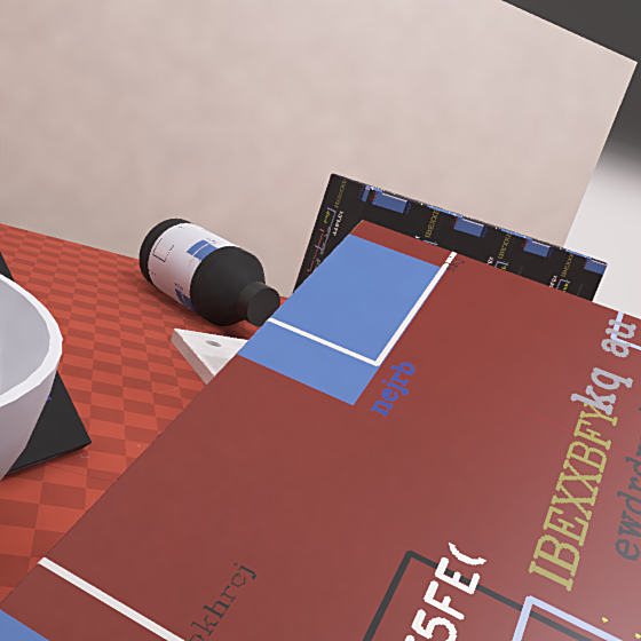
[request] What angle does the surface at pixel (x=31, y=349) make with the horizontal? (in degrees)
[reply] 84
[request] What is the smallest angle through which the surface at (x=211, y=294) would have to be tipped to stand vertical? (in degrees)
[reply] 8
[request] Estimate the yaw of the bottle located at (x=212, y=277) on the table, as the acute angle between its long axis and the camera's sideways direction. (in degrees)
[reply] 46
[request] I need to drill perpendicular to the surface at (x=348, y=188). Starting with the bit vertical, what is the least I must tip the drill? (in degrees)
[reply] 89
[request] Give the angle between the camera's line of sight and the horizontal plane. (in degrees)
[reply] 12
